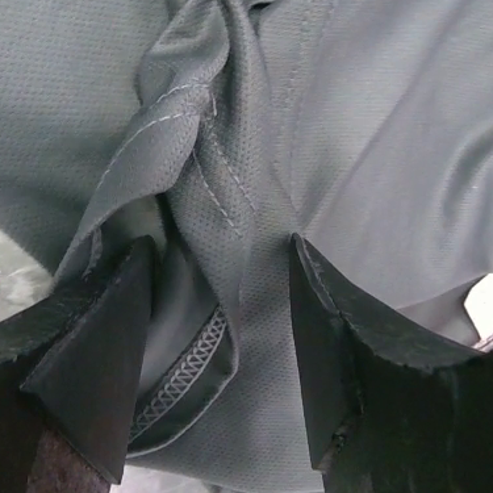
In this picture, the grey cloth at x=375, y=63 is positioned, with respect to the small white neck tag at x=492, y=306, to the left.
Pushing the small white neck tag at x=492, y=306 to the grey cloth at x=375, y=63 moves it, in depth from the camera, closer
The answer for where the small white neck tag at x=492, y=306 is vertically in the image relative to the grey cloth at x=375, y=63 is down.
